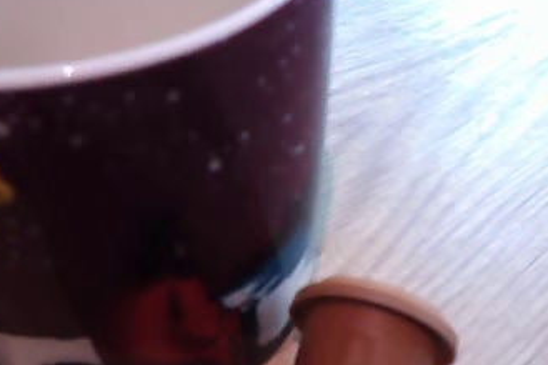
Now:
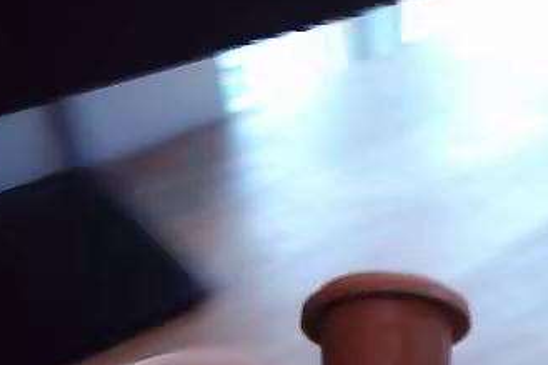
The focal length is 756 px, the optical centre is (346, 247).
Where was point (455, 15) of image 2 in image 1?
out of view
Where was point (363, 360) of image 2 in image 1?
moved
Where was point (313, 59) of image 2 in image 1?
out of view
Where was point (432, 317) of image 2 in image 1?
moved
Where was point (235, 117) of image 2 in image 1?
out of view
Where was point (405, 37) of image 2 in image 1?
out of view
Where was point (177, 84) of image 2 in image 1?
out of view
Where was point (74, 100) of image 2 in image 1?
out of view
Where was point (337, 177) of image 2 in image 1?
out of view
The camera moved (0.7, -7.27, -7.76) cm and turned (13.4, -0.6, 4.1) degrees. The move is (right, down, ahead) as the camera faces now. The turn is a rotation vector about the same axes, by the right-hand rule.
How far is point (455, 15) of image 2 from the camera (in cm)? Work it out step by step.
In image 1: out of view, so can't triangulate
Depth by eye ≈ 76.7 cm
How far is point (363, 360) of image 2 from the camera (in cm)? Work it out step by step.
In image 1: it moved, so can't triangulate
Depth by eye ≈ 11.9 cm
